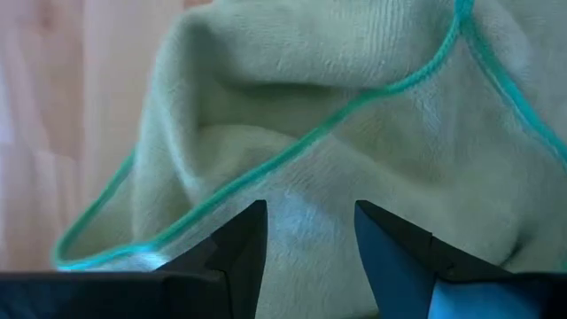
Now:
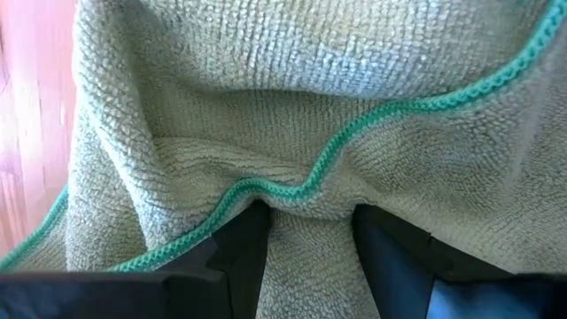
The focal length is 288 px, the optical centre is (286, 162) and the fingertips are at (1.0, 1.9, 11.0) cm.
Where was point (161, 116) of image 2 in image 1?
[210, 108]
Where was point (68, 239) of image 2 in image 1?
[136, 196]
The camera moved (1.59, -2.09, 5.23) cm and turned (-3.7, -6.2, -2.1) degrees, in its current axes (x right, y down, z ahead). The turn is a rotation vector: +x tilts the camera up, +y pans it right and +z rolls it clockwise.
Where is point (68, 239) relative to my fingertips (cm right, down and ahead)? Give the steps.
Same point in image 1: (136, 196)
Lens distortion: small
Corrected for the turn = (136, 196) rotated by (3.7, 6.2, 2.1) degrees = (174, 171)
Shift in x = 174 - 68 = 106 px
Pixels from centre = 174 - 286 = -112 px
Depth = (focal length * move right - pixels from centre * move ahead) / shift = (288 * 1.59 - (-112) * 5.23) / 106 = (457.92 - (-585.76)) / 106 = 1043.68 / 106 = 9.8 cm
Right of the camera = (x - centre x) * depth / focal length = (68 - 286) * 9.8 / 288 = -7.4 cm
Down from the camera = (y - centre y) * depth / focal length = (239 - 162) * 9.8 / 288 = 2.6 cm
Offset = (right, down, depth) - fingertips = (-7.4, 2.6, 9.8) - (1.0, 1.9, 11.0) = (-8.4, 0.7, -1.2) cm
Would the fingertips close on that exact spot? no
